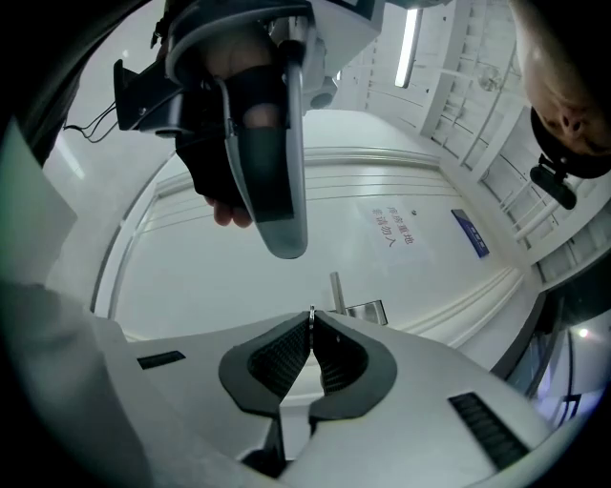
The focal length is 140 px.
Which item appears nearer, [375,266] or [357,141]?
[375,266]

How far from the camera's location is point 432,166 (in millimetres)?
743

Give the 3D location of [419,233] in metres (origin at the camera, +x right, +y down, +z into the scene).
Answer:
(0.432, -0.037, 0.478)

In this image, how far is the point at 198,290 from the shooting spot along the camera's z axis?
0.37 meters

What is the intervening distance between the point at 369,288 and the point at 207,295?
0.47m

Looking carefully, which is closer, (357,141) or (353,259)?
(353,259)

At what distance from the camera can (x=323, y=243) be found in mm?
456

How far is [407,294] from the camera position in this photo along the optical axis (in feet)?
1.21

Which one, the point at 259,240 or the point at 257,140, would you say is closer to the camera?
the point at 257,140

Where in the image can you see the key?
[312, 314]

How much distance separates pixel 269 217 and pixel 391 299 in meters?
0.43

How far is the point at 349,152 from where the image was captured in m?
0.69

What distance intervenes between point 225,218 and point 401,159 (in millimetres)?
1010

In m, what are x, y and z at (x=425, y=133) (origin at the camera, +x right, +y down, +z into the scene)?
(1.264, -1.186, 1.067)

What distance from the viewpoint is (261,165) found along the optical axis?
0.05m

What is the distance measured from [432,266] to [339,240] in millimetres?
350

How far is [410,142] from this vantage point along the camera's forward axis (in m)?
0.91

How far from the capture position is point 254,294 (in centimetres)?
37.2
